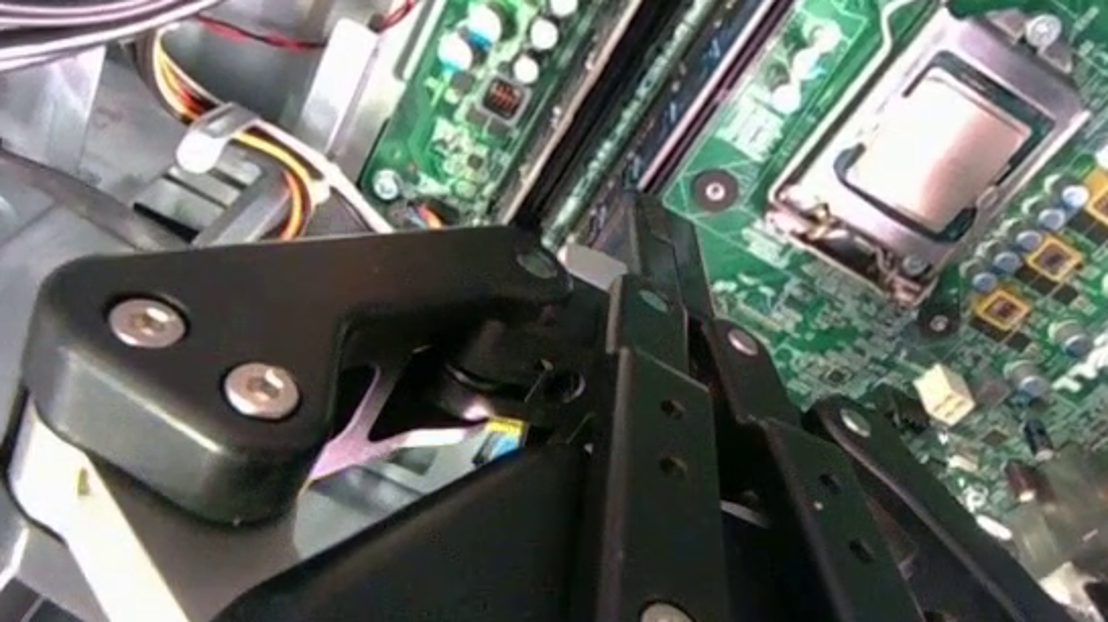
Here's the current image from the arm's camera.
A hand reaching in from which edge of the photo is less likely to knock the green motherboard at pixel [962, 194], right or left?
left
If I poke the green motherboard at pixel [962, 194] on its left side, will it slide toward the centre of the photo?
no
